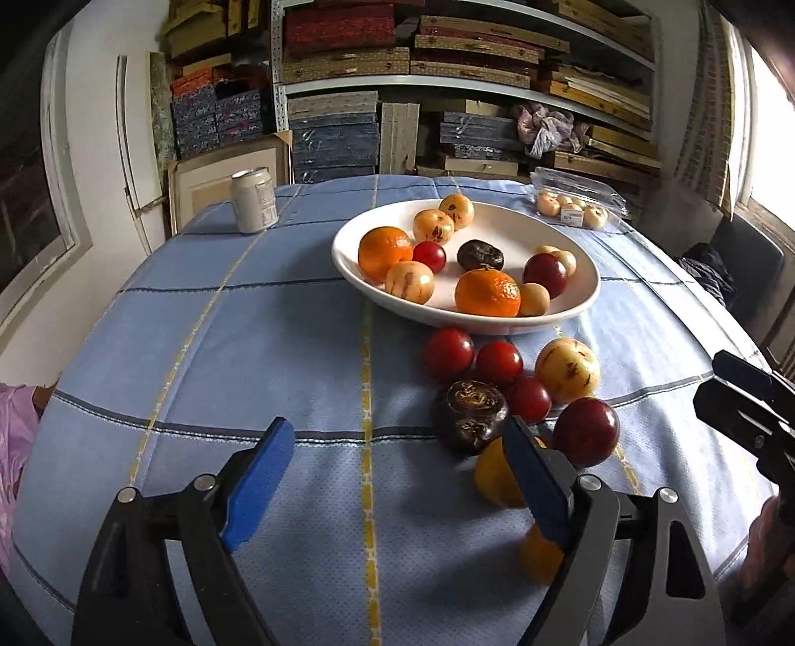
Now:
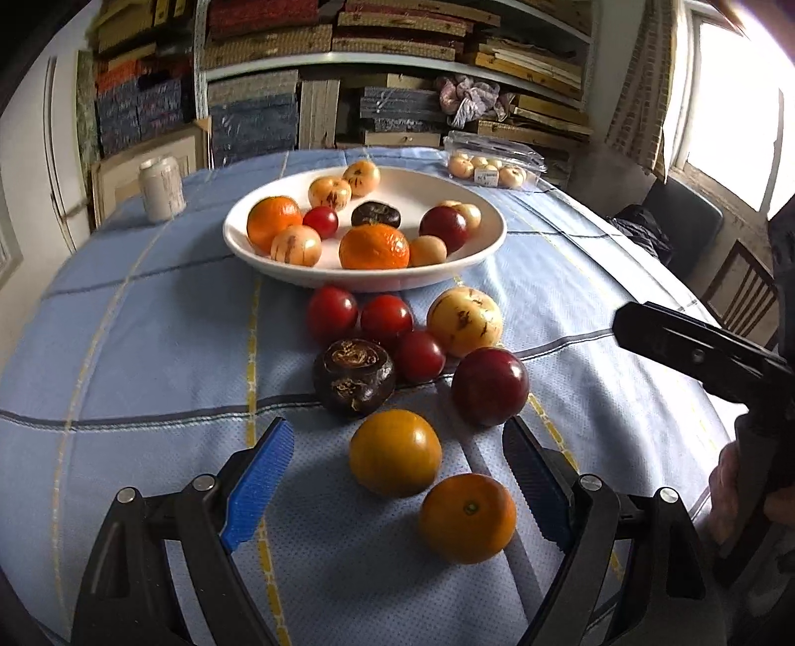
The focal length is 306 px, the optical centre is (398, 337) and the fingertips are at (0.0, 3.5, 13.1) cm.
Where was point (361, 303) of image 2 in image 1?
[477, 346]
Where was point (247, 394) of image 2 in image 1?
[362, 421]
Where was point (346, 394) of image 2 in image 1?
[469, 433]
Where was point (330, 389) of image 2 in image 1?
[455, 427]
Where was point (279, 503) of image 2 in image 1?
[392, 527]
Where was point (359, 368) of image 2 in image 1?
[480, 409]
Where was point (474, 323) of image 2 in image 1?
[580, 374]
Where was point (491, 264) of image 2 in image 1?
[584, 312]
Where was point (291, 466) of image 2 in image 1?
[407, 493]
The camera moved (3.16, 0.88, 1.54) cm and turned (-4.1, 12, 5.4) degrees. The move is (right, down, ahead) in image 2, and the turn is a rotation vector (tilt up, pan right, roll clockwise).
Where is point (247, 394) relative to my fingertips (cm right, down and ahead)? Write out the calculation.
Match in image 1: (362, 421)
Lens distortion: too large to triangulate
Depth by eye ≈ 15.4 cm
Right of the camera ≈ -8.4 cm
Down from the camera ≈ 3.1 cm
From the fingertips = (right, down, depth) − fingertips = (-8.4, 3.1, 15.4) − (0.0, 3.5, 13.1) = (-8.4, -0.4, 2.3) cm
Between the fingers? no
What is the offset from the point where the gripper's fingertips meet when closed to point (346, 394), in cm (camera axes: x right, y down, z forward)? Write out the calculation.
Match in image 1: (469, 433)
Lens distortion: too large to triangulate
Depth by eye ≈ 13.7 cm
Right of the camera = (x − centre x) × depth / focal length = (346 − 398) × 13.7 / 306 = -2.3 cm
Down from the camera = (y − centre y) × depth / focal length = (394 − 337) × 13.7 / 306 = 2.6 cm
From the fingertips = (right, down, depth) − fingertips = (-2.3, 2.6, 13.7) − (0.0, 3.5, 13.1) = (-2.3, -0.9, 0.6) cm
Between the fingers? maybe
